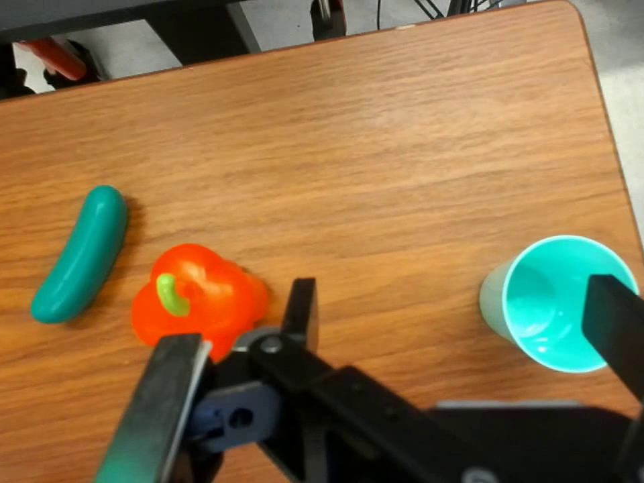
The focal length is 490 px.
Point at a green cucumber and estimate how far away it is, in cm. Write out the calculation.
Position in the image: (79, 259)
Edges: (52, 323), (120, 192)
Apparent size = sqrt((120 - 52)^2 + (323 - 192)^2) = 148 px
Actual size ≈ 6.9 cm
Distance = focal length * actual size / apparent size = 490 * 6.9 / 148 = 22.8 cm
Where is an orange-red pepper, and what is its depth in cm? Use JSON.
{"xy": [201, 299], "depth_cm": 19.4}
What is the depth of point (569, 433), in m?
0.087
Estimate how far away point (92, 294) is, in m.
0.244
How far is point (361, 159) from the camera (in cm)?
25.6
